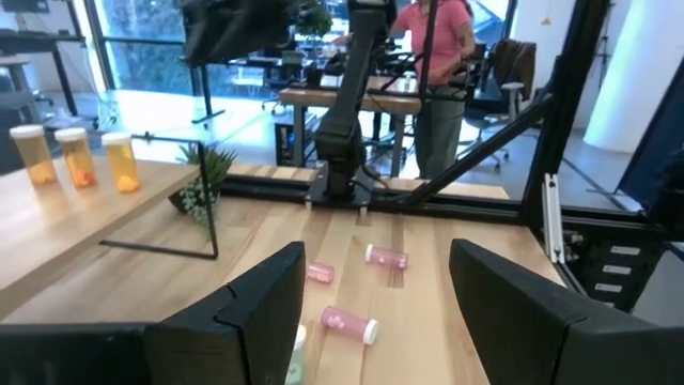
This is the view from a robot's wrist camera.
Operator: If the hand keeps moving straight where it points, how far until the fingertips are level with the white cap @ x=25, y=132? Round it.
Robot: 26 centimeters
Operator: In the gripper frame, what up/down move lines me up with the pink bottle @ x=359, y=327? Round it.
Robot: 22 centimeters down
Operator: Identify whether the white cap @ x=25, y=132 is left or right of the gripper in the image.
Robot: left
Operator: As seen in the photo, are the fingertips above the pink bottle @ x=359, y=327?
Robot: yes
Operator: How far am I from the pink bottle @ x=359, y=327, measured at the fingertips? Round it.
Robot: 31 centimeters
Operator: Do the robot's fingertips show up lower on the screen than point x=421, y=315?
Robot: no
